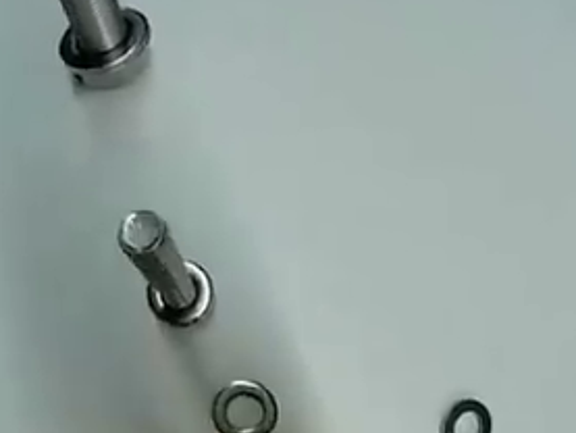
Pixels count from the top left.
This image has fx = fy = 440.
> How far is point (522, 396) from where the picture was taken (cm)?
Maybe 13.6 centimetres.
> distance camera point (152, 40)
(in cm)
It's 17.8 centimetres away.
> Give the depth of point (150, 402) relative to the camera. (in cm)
That's 12.1 centimetres.
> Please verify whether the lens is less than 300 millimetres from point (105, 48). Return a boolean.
true
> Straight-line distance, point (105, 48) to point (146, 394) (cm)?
About 12.6 centimetres apart.
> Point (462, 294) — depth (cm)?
Its depth is about 14.8 centimetres.
